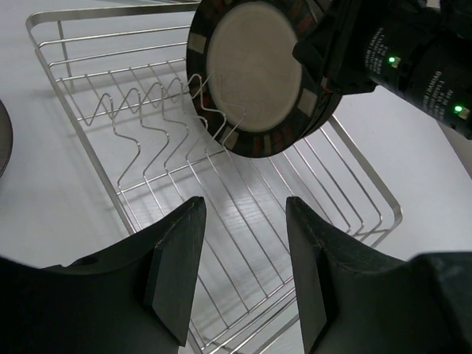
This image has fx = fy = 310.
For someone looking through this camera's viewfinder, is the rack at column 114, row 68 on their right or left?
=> left
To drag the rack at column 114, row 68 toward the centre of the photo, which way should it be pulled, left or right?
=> right
